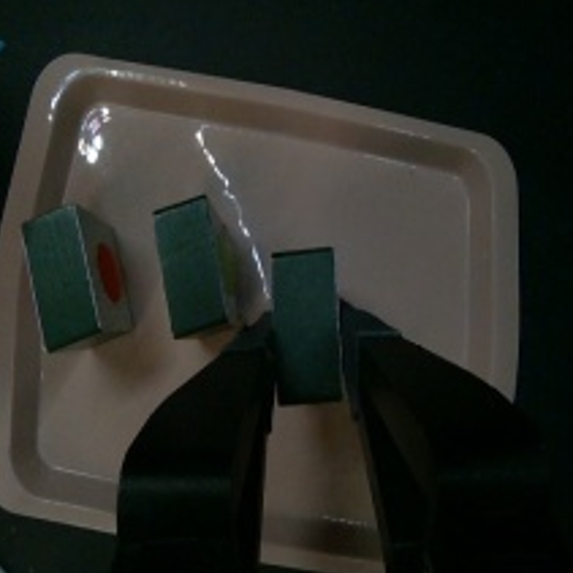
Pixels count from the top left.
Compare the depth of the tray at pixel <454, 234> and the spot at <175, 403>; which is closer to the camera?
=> the spot at <175, 403>
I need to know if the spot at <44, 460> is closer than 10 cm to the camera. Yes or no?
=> no
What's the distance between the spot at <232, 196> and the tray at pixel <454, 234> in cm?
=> 10.4 cm
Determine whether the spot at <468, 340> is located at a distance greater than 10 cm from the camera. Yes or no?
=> yes
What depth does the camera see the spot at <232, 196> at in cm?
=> 19.5 cm
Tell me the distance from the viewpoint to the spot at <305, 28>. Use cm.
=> 20.1 cm
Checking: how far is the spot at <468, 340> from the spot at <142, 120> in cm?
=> 16.8 cm
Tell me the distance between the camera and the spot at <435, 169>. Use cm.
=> 19.8 cm
